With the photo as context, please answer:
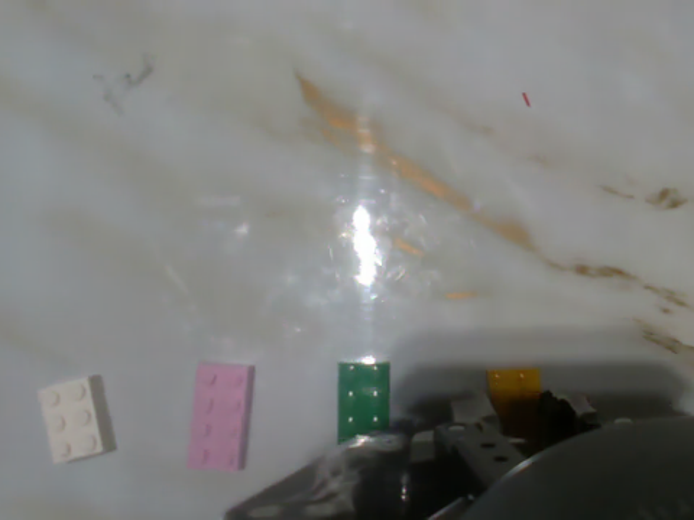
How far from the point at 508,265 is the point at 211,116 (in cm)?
11.1

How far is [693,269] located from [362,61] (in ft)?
0.432

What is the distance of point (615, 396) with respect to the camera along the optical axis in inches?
8.27

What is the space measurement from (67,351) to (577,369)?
0.549 ft

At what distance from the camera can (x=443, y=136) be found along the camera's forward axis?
0.721 feet

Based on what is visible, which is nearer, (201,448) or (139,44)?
(201,448)

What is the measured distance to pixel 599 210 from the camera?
0.215 meters

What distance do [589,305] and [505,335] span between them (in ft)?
0.098

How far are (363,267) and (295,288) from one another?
0.024m

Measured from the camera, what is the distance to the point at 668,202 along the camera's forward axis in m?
0.213

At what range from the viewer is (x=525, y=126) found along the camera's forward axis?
0.218m

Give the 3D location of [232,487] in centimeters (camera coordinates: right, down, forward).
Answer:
(-3.7, 7.4, 21.6)

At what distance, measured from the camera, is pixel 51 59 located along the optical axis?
0.230 metres

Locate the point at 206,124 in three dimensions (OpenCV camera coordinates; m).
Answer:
(-0.047, -0.045, 0.225)

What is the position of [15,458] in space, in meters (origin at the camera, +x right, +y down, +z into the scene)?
(-0.106, 0.064, 0.221)

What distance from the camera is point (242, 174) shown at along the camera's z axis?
0.733 feet

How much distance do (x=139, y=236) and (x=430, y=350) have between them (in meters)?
0.103

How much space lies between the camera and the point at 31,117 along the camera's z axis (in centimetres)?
22.9

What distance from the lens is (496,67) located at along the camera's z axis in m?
0.220
